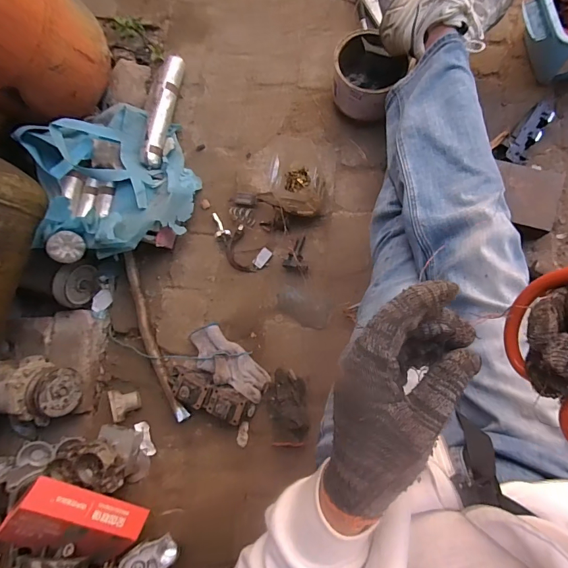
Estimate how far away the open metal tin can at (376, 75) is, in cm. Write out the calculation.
Edges: (371, 29), (371, 122)
True size ≈ 19.1 cm
Size in pixels = 122 - 29 = 93 px
Focal length ≈ 390 px
Depth = focal length * true size / size in pixels = 390 * 19.1 / 93 = 80.1 cm
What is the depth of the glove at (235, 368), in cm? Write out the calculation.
Edges: (191, 333), (261, 396)
True size ≈ 20.8 cm
Size in pixels = sqrt((261 - 191)^2 + (396 - 333)^2) = 94 px
Depth = focal length * true size / size in pixels = 390 * 20.8 / 94 = 86.3 cm
